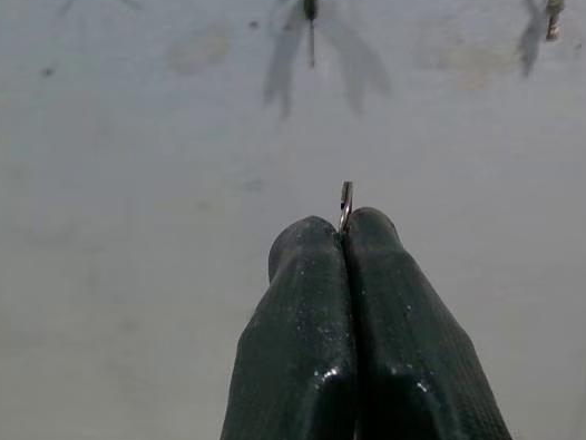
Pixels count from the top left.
Give the depth of point [404, 153] relative to the camera.
50.9 cm
how far between point [566, 196] and point [263, 19]
40.1 cm
Am I right that point [263, 19] is closer to the camera than point [494, 189], or not? Return a boolean.
True
Who's farther from the camera here, point [197, 17] or point [566, 196]?
Point [566, 196]
Can you measure point [584, 117] to point [252, 140]?
36.4 cm
Between point [197, 17] and point [494, 189], how far is it?
38.2 cm
